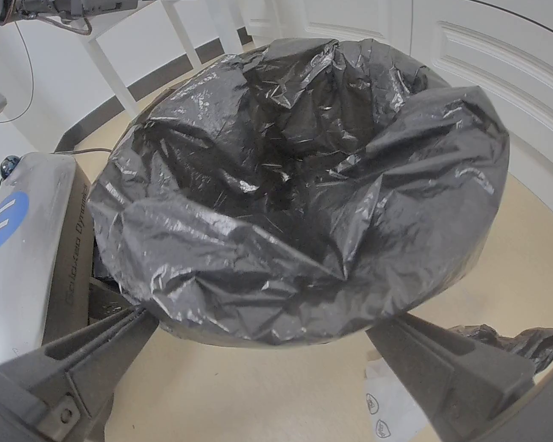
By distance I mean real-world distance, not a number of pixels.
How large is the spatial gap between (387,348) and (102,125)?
1389 mm

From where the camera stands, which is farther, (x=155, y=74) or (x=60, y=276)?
(x=155, y=74)

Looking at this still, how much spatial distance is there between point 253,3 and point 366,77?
2.795 ft

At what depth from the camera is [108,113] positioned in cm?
87.6

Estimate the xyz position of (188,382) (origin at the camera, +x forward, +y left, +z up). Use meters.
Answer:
(0.254, 0.114, -0.224)

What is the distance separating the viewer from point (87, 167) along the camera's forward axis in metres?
0.679

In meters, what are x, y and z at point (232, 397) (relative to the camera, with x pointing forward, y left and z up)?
(0.237, 0.049, -0.225)

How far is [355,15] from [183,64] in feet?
3.032

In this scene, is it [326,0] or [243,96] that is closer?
[243,96]

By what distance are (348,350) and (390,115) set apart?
256 mm

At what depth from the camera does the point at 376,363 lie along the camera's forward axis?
0.233 metres

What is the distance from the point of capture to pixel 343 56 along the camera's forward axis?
0.466ft

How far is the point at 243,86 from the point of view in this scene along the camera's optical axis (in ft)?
0.483

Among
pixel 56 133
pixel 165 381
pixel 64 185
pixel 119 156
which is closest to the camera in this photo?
pixel 119 156

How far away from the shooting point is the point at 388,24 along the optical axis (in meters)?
0.316

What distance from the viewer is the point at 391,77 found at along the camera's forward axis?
120 mm

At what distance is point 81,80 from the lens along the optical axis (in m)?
0.690

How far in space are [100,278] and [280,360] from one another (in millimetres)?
240

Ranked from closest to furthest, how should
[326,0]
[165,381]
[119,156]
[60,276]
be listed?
[119,156]
[60,276]
[165,381]
[326,0]

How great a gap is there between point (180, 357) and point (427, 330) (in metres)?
0.321

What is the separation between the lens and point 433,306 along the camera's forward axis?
25.0 centimetres

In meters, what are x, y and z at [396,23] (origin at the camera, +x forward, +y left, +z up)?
(0.301, -0.246, 0.371)

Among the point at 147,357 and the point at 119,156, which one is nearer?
the point at 119,156
